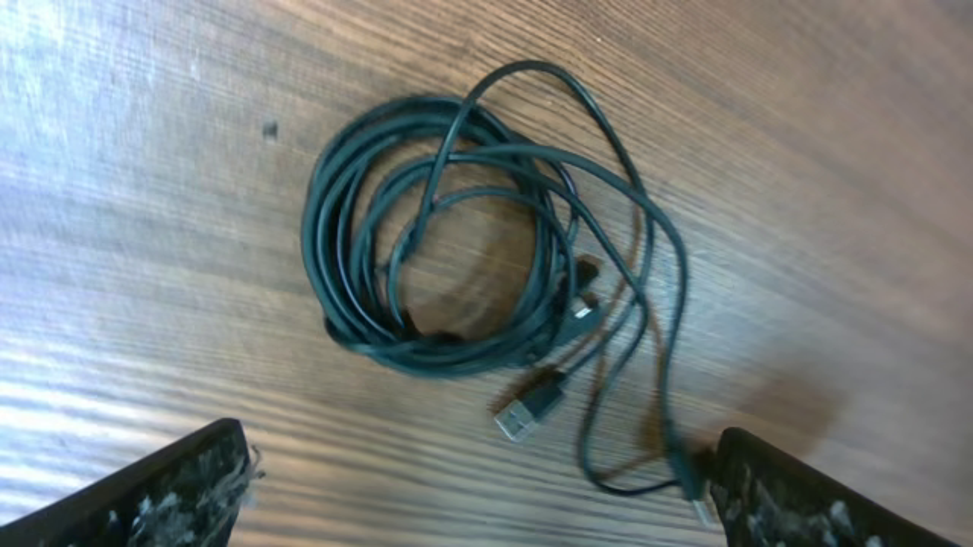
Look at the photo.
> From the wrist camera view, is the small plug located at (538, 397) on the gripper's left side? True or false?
False
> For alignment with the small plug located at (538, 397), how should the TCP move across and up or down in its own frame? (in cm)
Right: 2.2 centimeters, down: 6.5 centimeters
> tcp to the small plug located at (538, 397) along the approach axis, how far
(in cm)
9.3 centimeters
